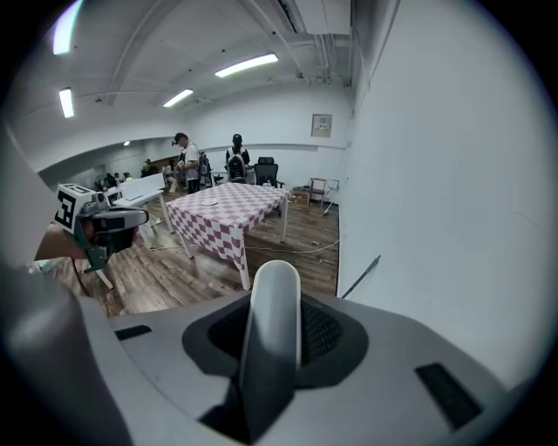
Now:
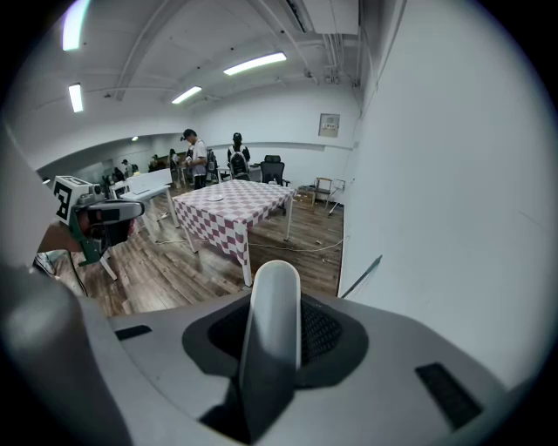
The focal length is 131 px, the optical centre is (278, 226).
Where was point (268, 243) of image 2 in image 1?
[264, 245]
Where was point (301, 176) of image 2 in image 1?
[295, 177]
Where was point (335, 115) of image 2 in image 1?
[327, 115]
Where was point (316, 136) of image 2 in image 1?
[309, 136]
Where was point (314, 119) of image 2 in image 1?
[306, 120]
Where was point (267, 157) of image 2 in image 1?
[260, 159]
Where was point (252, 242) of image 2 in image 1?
[249, 246]
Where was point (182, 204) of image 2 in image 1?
[176, 209]
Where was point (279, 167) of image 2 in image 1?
[273, 169]
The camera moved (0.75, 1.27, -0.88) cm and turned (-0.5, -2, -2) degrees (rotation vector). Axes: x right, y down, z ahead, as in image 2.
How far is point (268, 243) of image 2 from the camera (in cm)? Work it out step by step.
In image 1: (264, 245)
Lens distortion: small
Without the rotation = (264, 245) rotated by (0.5, 2, 2) degrees = (268, 243)
Disparity in x = 268 − 268 = 0 px, too small to triangulate
Depth ≈ 182.6 cm
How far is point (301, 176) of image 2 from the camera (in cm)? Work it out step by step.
In image 1: (295, 177)
Lens distortion: small
Without the rotation = (295, 177) rotated by (0.5, 2, 2) degrees = (301, 176)
Disparity in x = 301 − 301 = 0 px, too small to triangulate
Depth ≈ 338.4 cm
